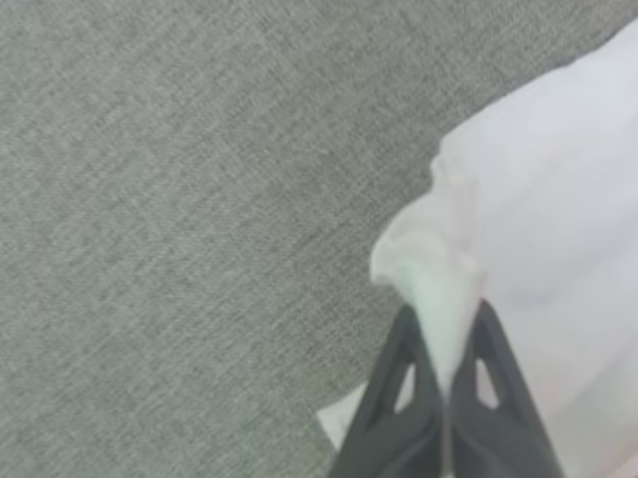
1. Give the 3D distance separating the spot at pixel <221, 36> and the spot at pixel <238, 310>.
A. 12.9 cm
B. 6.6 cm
B.
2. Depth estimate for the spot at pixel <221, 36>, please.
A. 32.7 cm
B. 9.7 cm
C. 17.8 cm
C.
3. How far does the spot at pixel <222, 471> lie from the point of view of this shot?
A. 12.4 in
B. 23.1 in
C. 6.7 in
C.
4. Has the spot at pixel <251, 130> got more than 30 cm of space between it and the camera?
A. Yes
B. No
B.
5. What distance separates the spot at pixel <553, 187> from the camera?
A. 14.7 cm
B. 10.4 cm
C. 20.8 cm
A.
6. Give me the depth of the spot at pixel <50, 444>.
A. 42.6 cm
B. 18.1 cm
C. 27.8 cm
B.
